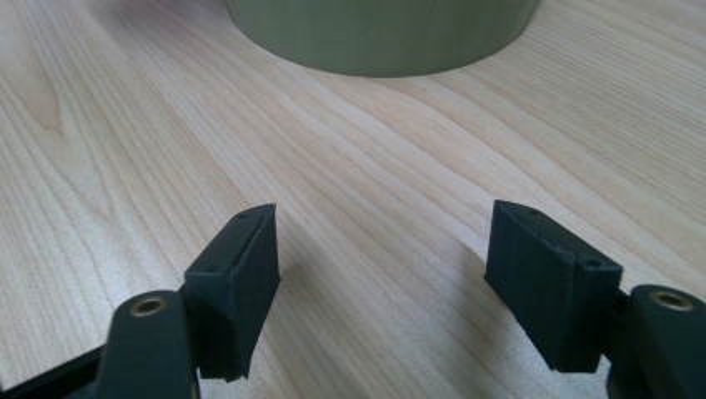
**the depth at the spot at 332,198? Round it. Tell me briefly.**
It's 5 inches away.

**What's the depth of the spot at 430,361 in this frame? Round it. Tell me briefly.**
It's about 4 inches away.

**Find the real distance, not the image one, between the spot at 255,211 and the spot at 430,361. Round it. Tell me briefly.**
Around 2 inches.

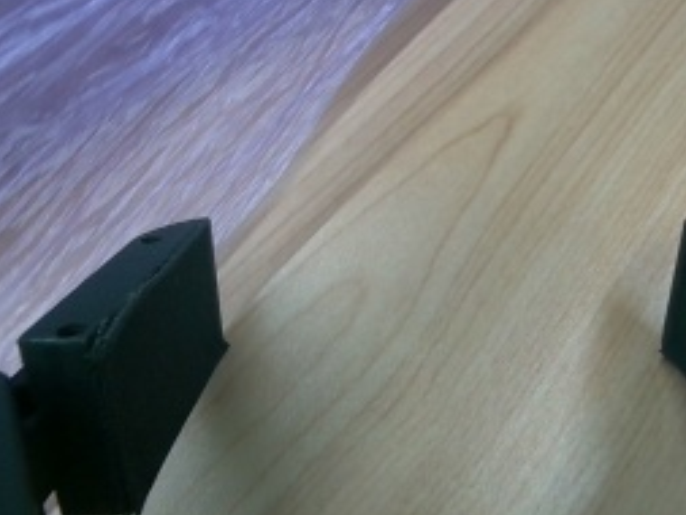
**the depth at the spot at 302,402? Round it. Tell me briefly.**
It's 4 inches away.

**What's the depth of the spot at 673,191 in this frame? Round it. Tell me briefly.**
It's about 4 inches away.

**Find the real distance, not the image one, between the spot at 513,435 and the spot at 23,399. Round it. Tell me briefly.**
Around 3 inches.

